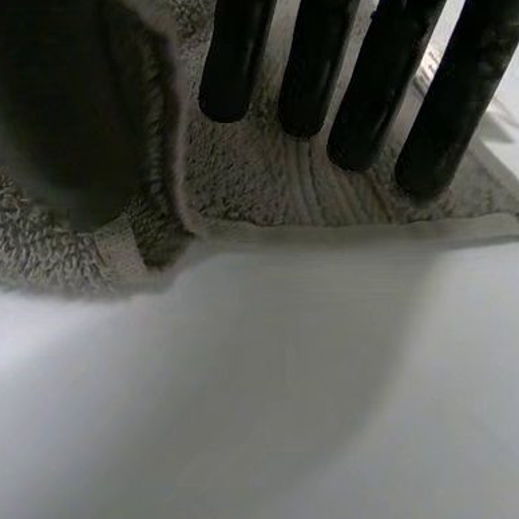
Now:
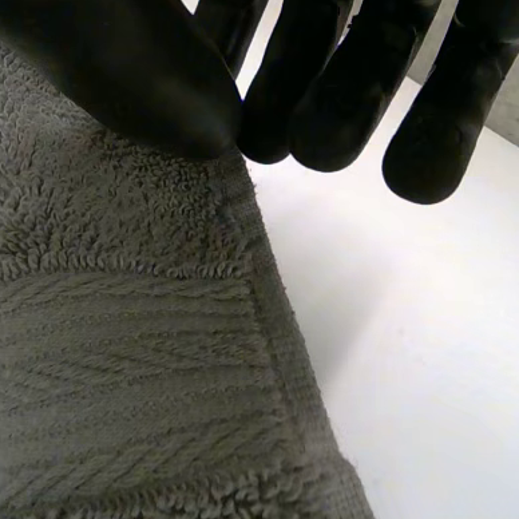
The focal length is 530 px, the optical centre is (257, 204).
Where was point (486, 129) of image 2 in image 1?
out of view
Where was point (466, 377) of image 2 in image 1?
out of view
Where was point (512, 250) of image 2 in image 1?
out of view
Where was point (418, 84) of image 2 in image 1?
out of view
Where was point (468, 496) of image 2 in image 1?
out of view
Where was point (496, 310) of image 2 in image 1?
out of view
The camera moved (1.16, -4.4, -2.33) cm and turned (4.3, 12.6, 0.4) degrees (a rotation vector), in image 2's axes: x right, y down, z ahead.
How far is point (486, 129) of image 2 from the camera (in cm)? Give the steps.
Match in image 1: out of view, so can't triangulate
Depth by eye ~ 59.1 cm
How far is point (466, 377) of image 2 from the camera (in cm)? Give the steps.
Match in image 1: out of view, so can't triangulate
Depth by eye ~ 24.5 cm
